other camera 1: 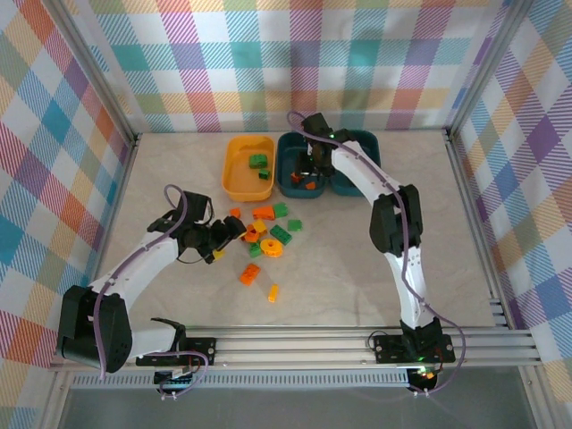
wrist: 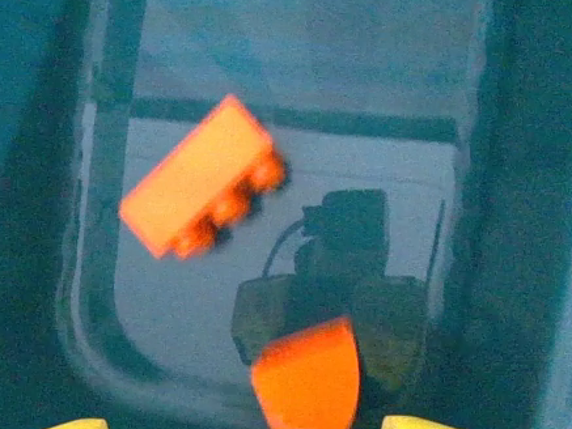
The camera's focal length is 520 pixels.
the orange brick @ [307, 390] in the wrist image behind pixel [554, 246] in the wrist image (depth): 3.3 cm
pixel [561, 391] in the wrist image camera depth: 10.9 cm
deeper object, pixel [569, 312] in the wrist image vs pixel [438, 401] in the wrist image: pixel [438, 401] in the wrist image
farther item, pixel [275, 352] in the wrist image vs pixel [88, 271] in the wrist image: pixel [88, 271] in the wrist image
